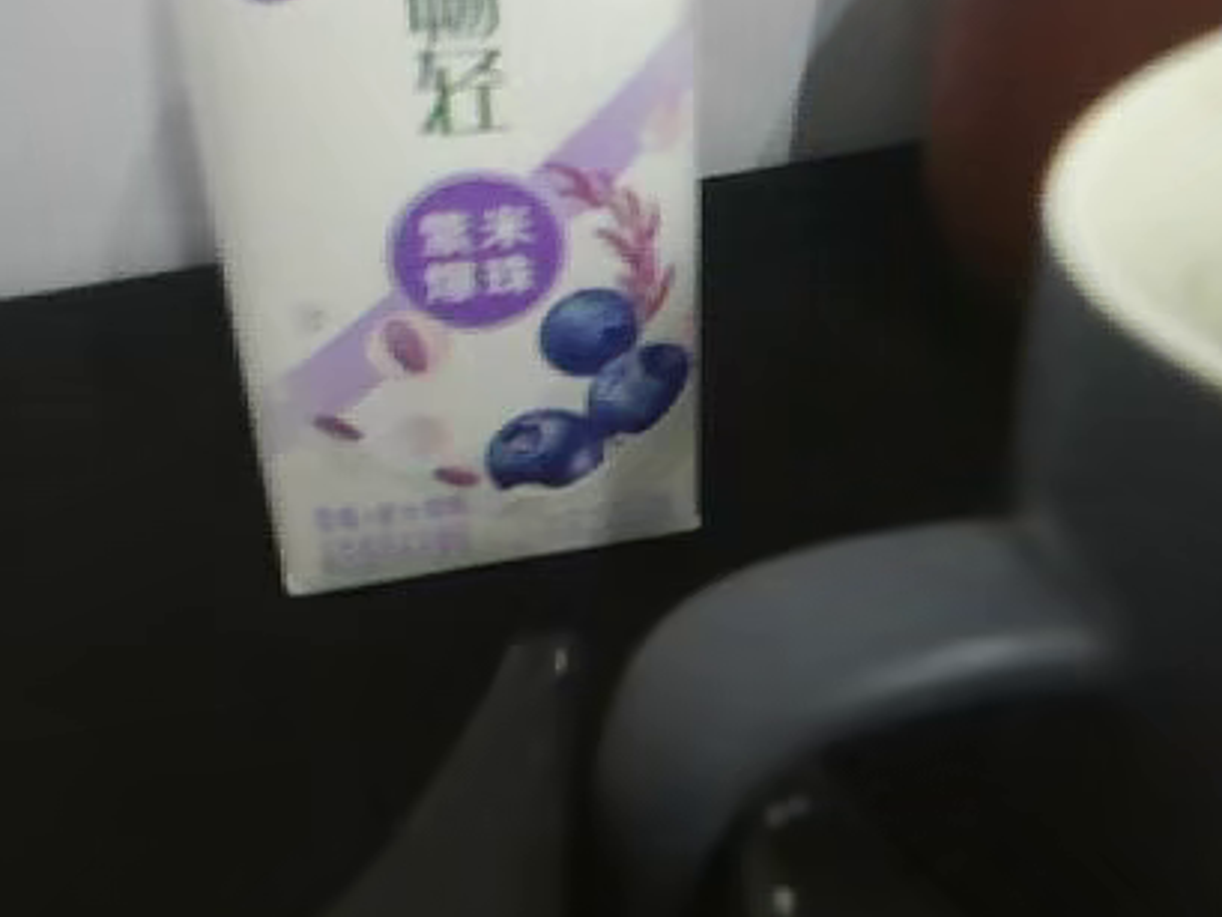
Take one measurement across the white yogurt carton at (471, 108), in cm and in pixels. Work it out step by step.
Physical size ≈ 5.4 cm
Opposite edges: (200, 153), (695, 71)
Size in pixels = √((695 − 200)² + (153 − 71)²) = 502 px
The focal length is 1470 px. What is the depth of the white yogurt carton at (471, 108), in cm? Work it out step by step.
Depth = focal length × physical size / size in pixels = 1470 × 5.4 / 502 = 15.8 cm
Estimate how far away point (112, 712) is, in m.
0.166
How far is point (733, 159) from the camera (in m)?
0.271
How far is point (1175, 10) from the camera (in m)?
0.182
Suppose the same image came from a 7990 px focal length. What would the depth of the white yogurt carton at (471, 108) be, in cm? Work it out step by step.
Depth = focal length × physical size / size in pixels = 7990 × 5.4 / 502 = 85.9 cm
